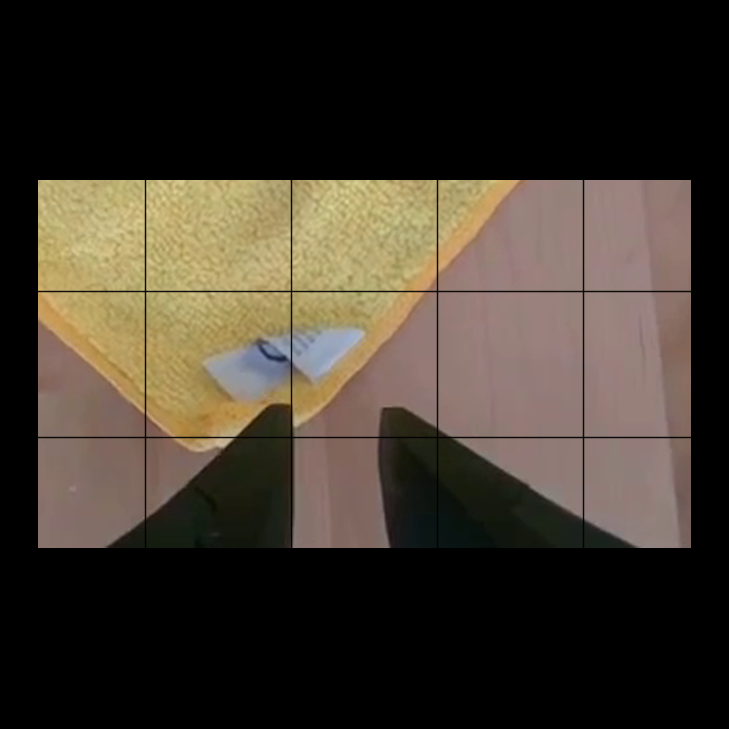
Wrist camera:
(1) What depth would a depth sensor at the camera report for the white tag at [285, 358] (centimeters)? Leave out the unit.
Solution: 17.2
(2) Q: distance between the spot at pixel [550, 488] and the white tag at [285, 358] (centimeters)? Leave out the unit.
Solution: 7.9
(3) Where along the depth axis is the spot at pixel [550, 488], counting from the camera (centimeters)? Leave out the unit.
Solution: 17.7
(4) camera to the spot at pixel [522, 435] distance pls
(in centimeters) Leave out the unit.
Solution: 17.7
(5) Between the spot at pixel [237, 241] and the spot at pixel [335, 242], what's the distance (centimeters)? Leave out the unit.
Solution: 2.8
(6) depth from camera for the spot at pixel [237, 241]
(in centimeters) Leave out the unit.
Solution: 17.4
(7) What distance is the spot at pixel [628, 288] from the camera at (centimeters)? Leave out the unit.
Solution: 18.1
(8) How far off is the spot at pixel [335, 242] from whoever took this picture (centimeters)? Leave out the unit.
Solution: 17.6
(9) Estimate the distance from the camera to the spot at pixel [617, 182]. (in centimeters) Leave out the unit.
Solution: 18.3
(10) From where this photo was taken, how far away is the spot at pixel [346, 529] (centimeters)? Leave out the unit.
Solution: 17.3
